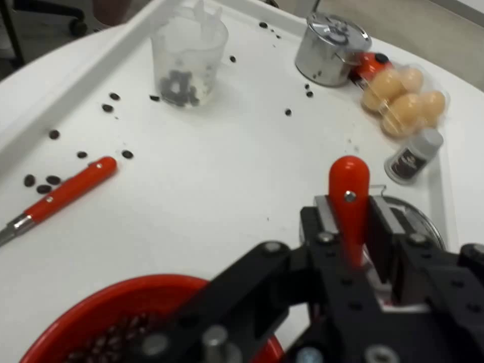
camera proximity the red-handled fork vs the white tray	red-handled fork
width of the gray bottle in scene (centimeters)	3.6
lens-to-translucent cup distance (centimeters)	36.7
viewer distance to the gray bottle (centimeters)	43.3
